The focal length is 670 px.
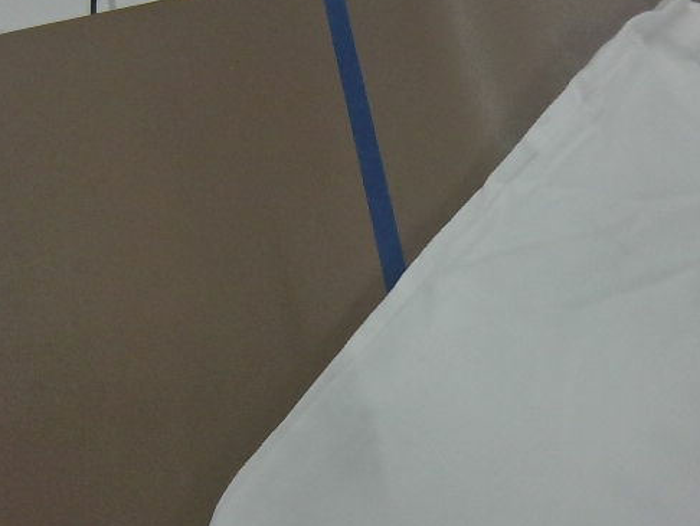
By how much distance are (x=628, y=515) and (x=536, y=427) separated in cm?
4.4

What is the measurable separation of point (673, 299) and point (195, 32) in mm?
251

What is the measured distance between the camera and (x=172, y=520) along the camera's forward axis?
0.850ft

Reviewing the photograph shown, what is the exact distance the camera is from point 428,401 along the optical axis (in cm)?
26.2

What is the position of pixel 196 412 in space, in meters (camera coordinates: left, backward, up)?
(0.061, -0.271, -0.060)

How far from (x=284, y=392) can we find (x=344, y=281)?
2.04 inches

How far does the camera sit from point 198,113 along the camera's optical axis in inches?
12.48

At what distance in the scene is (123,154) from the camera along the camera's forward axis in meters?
0.314

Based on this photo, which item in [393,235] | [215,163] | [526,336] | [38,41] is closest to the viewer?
[526,336]

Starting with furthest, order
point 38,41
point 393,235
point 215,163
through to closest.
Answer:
point 38,41 > point 215,163 > point 393,235

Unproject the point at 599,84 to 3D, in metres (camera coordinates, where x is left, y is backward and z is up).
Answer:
(-0.112, -0.296, 0.080)

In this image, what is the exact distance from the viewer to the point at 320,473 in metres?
0.258

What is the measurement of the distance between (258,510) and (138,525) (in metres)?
0.046

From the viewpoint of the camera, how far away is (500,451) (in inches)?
9.95

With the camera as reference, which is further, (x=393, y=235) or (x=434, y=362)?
(x=393, y=235)

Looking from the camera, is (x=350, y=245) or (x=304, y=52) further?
(x=304, y=52)

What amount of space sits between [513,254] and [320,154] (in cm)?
9.7

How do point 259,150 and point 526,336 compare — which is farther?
point 259,150

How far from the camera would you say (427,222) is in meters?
0.287

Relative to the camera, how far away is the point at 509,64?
306mm

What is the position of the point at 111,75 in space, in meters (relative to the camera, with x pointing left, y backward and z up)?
(0.115, -0.329, 0.091)

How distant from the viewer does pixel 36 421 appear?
0.911 feet

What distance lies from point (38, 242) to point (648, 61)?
286 millimetres
